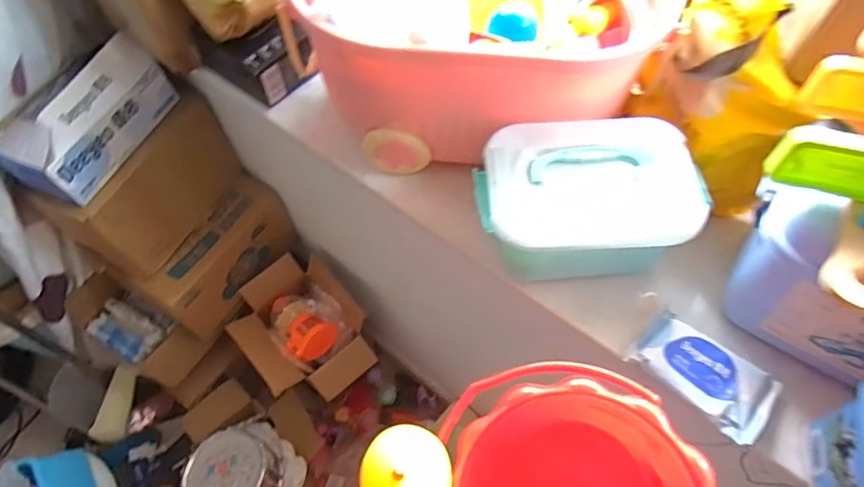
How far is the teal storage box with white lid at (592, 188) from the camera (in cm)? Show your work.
Endpoints: (475, 199), (711, 199)
True size ≈ 24.8 cm
Size in pixels = 711 - 475 = 236 px
Focal length ≈ 530 px
Depth = focal length · true size / size in pixels = 530 · 24.8 / 236 = 55.7 cm
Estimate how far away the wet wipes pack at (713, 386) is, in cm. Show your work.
Endpoints: (646, 328), (768, 421)
True size ≈ 15.0 cm
Size in pixels = √((768 - 646)² + (421 - 328)²) = 153 px
Depth = focal length · true size / size in pixels = 530 · 15.0 / 153 = 52.0 cm
